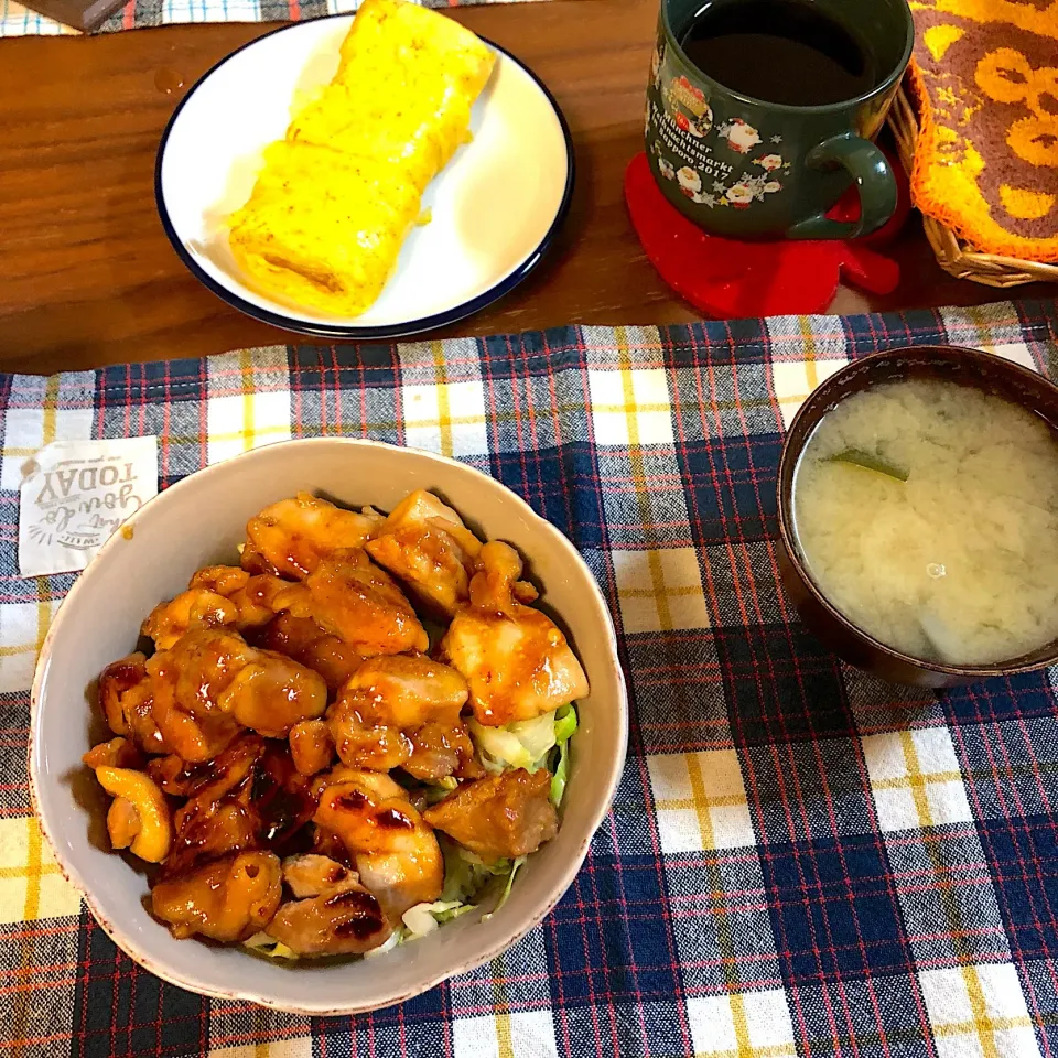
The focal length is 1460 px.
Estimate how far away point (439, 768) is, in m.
0.408
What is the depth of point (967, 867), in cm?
45.4
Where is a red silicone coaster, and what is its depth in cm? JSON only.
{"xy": [755, 263], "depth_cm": 55.2}
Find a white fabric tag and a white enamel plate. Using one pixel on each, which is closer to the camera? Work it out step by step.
White fabric tag: at (81, 499), depth ~ 50.1 cm
White enamel plate: at (462, 200), depth ~ 56.5 cm
Comparison: 50.1 < 56.5
Closer to the camera: white fabric tag
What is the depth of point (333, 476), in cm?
44.2
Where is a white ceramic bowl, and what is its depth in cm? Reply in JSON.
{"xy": [209, 540], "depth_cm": 43.9}
